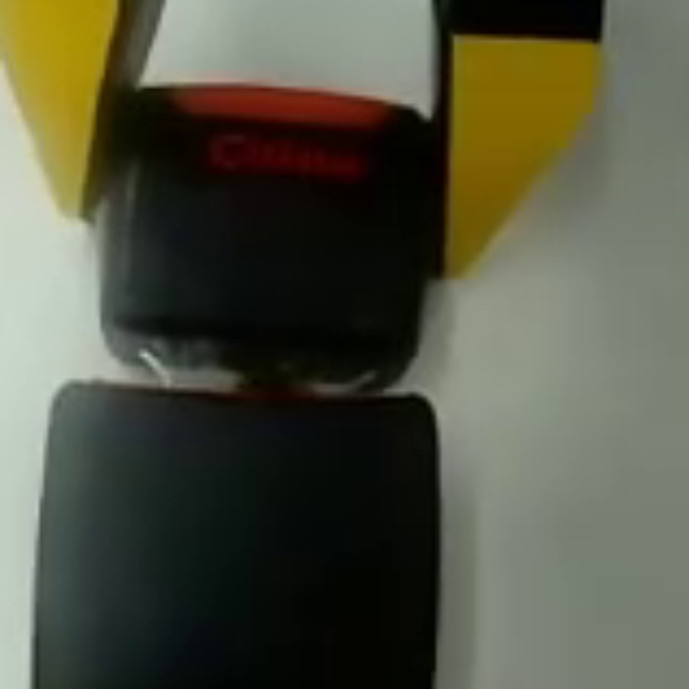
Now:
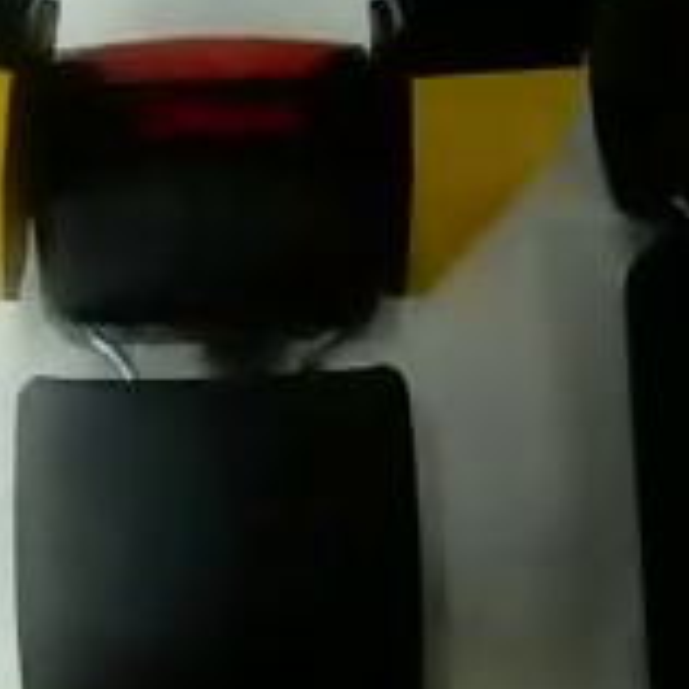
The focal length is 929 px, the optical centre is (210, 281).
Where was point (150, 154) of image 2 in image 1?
moved
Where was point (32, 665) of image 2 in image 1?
moved
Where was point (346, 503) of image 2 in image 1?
out of view
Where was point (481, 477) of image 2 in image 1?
out of view
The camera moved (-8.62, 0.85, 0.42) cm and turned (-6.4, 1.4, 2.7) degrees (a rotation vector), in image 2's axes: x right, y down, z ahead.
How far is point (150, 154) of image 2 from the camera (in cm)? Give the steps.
In image 1: it moved, so can't triangulate
Depth ~ 11.9 cm
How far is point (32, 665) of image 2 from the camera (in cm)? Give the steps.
In image 1: it moved, so can't triangulate
Depth ~ 9.6 cm
